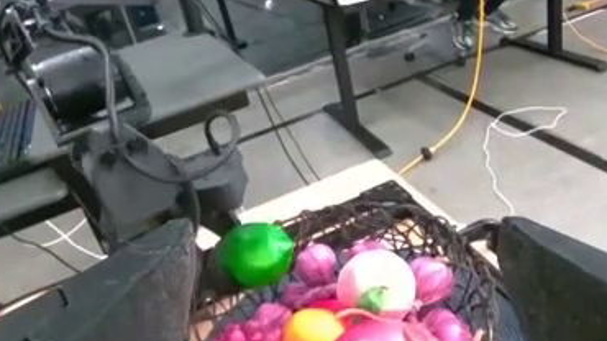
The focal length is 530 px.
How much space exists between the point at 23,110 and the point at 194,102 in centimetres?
56.5

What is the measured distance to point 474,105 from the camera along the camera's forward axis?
9.399 feet

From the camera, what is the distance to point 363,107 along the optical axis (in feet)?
10.31

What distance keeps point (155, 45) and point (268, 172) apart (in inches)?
53.65

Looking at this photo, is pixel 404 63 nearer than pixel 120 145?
No

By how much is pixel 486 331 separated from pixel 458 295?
0.326 ft

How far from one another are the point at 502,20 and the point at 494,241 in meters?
3.24

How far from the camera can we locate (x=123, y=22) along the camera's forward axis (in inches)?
130.21

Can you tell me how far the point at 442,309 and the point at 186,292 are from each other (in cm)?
49.1

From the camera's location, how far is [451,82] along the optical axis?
315.8cm

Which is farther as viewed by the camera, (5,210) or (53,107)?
(5,210)

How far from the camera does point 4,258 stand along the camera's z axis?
7.909 ft

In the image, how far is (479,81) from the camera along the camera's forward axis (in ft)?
10.22

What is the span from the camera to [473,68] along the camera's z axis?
3276 mm

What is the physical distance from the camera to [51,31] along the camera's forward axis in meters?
0.46

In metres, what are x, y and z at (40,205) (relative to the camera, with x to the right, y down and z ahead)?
(-0.478, 0.063, 0.965)

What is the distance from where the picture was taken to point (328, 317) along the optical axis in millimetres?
502

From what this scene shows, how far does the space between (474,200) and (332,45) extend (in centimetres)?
109.0

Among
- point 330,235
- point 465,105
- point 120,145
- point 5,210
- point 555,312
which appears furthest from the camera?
point 465,105

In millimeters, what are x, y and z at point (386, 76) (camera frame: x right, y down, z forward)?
(541, -618, 3452)

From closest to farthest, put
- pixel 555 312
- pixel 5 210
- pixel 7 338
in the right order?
pixel 7 338 → pixel 555 312 → pixel 5 210

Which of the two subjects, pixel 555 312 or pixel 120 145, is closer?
pixel 555 312

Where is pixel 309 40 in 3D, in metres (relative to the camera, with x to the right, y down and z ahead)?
(0.042, -0.940, 3.791)
